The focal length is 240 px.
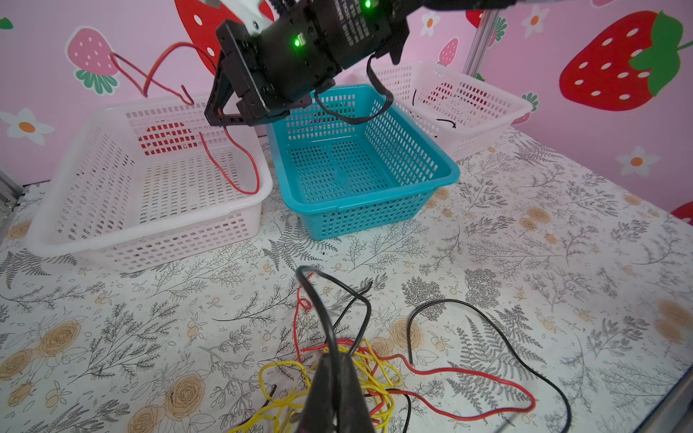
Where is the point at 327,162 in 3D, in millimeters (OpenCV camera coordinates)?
(-21, -134, 536)

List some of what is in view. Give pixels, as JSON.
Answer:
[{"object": "blue basket", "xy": [442, 176]}, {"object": "red cable", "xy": [219, 167]}, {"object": "black cable", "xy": [323, 313]}]

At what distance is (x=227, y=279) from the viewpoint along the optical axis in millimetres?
353

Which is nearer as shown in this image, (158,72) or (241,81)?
(241,81)

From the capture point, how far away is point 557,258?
39.3 centimetres

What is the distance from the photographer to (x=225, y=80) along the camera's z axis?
234 millimetres

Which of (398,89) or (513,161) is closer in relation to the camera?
(513,161)

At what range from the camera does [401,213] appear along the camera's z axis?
0.404 metres

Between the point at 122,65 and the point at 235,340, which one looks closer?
the point at 235,340

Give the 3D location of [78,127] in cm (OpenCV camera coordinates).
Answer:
(-50.3, -18.3, 47.2)

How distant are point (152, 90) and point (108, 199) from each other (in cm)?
24.1

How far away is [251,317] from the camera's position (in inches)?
12.55

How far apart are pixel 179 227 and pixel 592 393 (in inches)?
19.93

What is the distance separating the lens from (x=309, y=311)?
12.82 inches

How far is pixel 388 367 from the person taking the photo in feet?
0.939

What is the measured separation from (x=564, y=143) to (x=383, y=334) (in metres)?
0.711

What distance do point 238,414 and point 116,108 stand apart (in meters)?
0.540

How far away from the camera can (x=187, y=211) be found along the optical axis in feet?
1.398
